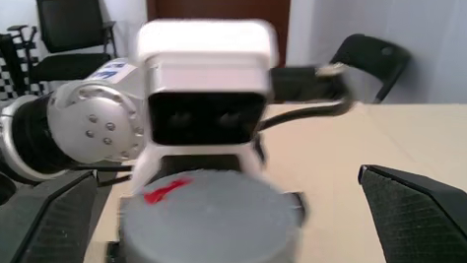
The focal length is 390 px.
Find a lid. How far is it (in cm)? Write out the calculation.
Pixel: (208, 235)
Edge pixels: (122, 235), (297, 235)
Span in the image = 297 - 122 = 175 px
True span ~ 4.1 cm
Distance = focal length * true span / span in the image = 390 * 4.1 / 175 = 9.1 cm
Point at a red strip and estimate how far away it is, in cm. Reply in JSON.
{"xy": [158, 195], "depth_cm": 10.5}
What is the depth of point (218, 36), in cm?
12.0
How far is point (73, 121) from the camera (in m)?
0.244
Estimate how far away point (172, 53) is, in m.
0.118
